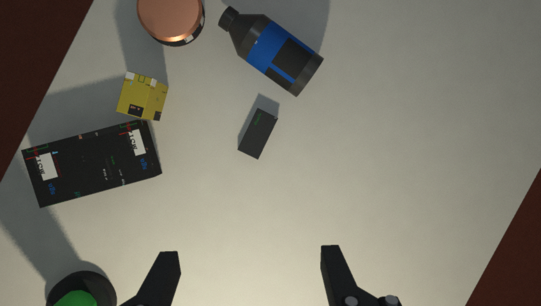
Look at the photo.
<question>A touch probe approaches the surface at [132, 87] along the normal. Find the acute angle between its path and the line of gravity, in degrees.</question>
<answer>0</answer>
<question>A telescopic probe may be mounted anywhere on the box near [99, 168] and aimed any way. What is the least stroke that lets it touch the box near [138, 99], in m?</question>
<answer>0.005</answer>
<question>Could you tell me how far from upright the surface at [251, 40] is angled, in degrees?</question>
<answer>68</answer>
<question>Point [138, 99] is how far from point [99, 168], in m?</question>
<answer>0.112</answer>
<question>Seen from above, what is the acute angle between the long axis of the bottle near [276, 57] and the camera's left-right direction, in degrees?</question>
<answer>35</answer>
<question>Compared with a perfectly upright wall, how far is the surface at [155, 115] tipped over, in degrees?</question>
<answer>0</answer>
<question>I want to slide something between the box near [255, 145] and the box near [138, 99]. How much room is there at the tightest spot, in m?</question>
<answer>0.118</answer>
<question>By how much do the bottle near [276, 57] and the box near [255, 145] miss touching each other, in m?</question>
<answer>0.038</answer>
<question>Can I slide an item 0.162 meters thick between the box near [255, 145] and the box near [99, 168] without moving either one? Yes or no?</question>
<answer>No</answer>
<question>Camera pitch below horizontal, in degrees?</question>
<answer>85</answer>
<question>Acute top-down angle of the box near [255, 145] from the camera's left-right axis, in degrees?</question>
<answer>64</answer>
